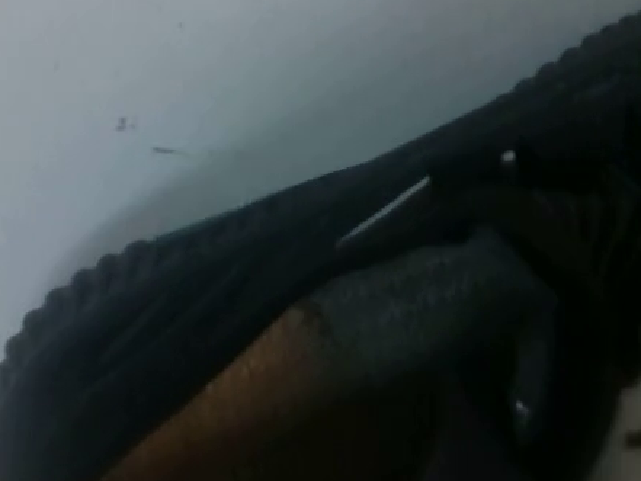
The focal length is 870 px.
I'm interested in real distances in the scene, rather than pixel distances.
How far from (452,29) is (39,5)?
96mm

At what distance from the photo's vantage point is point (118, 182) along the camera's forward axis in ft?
0.689

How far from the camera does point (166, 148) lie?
209 mm

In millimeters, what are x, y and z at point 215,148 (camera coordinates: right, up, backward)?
(-25, 22, -208)

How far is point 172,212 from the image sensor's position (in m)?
0.209

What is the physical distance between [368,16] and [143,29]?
0.173 feet

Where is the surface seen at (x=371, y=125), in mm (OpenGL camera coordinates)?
(12, 27, -205)

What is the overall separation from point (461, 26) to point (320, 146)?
0.140ft

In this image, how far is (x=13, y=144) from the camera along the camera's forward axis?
211 millimetres

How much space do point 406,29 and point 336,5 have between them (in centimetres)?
1.7

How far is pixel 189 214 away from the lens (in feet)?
0.685

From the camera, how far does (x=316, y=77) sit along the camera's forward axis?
8.09 inches

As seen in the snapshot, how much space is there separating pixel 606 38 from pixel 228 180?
0.092 metres

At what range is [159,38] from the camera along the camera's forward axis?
20.7 centimetres

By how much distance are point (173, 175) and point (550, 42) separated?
0.093 m

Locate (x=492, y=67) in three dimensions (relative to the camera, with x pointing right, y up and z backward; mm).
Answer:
(40, 40, -203)

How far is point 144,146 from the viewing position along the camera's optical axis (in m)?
0.209

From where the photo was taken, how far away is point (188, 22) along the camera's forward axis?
0.207 m
